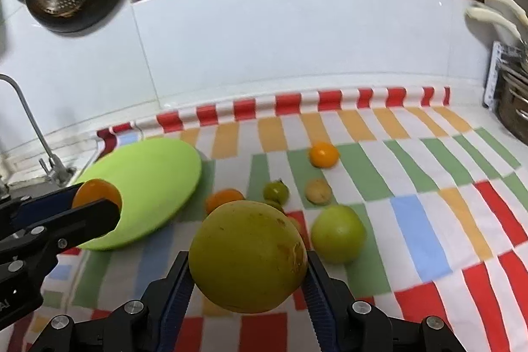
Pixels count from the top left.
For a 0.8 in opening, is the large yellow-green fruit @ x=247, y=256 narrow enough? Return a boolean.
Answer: False
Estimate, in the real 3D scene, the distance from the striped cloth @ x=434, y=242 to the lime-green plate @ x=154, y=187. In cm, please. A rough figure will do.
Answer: 34 cm
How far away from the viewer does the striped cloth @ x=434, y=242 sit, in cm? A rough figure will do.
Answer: 21 cm
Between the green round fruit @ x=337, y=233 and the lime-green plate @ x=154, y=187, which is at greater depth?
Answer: The lime-green plate
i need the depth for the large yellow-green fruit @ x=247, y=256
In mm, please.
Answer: 89 mm
